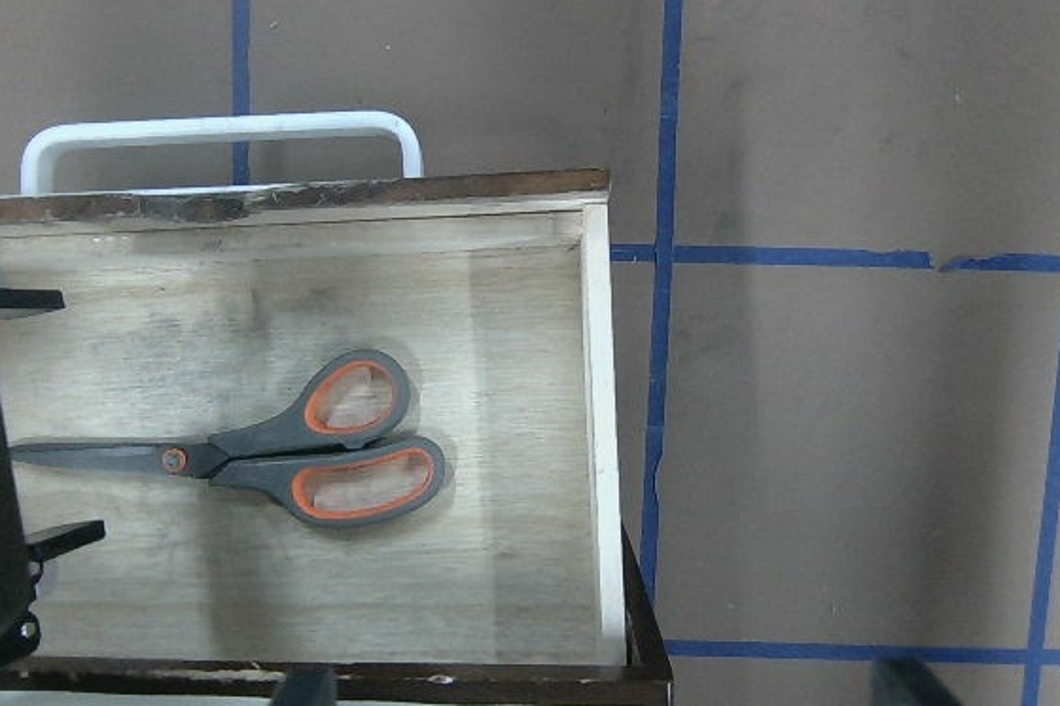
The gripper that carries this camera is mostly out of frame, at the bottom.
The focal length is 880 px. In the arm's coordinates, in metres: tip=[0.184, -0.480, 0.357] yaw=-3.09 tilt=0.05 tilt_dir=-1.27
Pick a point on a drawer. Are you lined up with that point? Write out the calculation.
Drawer: at (595, 434)
Going straight down, the gripper lands at: (566, 451)
Offset right in the image: about 0.011 m
Offset up in the image: about 0.014 m
Image right, in the arm's axes = (cos(yaw), sin(yaw)) = (cos(-3.09), sin(-3.09)) = (-0.999, -0.052)
Image up, in the arm's axes = (-sin(yaw), cos(yaw)) = (0.052, -0.999)
Move = offset right * image right + offset up * image up = 0.011 * (-0.999, -0.052) + 0.014 * (0.052, -0.999) = (-0.010, -0.015) m
Goal = tip + move = (0.184, -0.480) + (-0.010, -0.015) = (0.174, -0.495) m
Distance to move = sqrt((-0.010)^2 + (-0.015)^2) = 0.018 m
Lined up (within 0.02 m)? 0.018 < 0.02, so yes
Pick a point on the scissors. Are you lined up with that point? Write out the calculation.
Scissors: at (284, 464)
Going straight down, the gripper lands at: (566, 451)
Offset right in the image: about -0.127 m
Offset up in the image: about -0.002 m
Image right, in the arm's axes = (cos(yaw), sin(yaw)) = (cos(-3.09), sin(-3.09)) = (-0.999, -0.052)
Image up, in the arm's axes = (-sin(yaw), cos(yaw)) = (0.052, -0.999)
Move = offset right * image right + offset up * image up = -0.127 * (-0.999, -0.052) + (-0.002) * (0.052, -0.999) = (0.127, 0.009) m
Goal = tip + move = (0.184, -0.480) + (0.127, 0.009) = (0.311, -0.471) m
Distance to move = sqrt(0.127^2 + 0.009^2) = 0.127 m
Lined up (within 0.02 m)? 0.127 >= 0.02, so no
